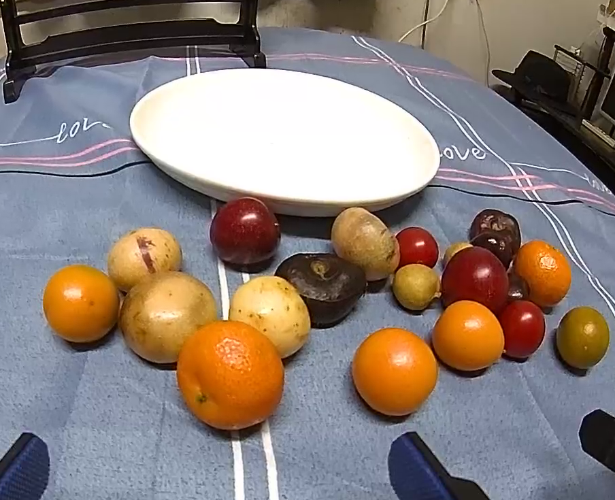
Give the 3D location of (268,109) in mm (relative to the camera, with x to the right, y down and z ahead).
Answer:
(-34, -141, 404)

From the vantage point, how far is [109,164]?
0.978 ft

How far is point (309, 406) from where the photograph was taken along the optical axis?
17.8cm

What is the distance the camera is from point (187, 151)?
12.68 inches

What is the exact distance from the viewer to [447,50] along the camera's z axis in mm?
1277

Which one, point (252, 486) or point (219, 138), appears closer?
point (252, 486)

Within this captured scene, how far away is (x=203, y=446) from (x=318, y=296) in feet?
0.294

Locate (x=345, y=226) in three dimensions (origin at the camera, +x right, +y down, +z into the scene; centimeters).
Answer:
(2.1, -1.3, 23.1)

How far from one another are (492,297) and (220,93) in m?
0.319

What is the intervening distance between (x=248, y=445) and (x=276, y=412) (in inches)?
0.84

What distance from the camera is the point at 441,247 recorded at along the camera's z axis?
28.9cm

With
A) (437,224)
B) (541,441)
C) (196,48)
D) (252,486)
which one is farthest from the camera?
(196,48)

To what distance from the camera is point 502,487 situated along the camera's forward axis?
0.155 meters

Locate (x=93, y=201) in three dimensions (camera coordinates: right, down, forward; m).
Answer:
(-0.146, -0.038, 0.264)

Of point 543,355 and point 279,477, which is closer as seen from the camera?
point 279,477

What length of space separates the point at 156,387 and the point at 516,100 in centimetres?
148.1

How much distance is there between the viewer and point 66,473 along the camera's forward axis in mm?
127

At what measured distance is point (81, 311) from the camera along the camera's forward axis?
0.163 metres

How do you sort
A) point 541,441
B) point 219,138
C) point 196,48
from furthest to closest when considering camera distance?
point 196,48, point 219,138, point 541,441

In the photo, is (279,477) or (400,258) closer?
(279,477)

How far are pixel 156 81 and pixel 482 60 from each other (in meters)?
1.288

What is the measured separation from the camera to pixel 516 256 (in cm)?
26.9

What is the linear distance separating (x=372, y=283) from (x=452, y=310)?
56mm
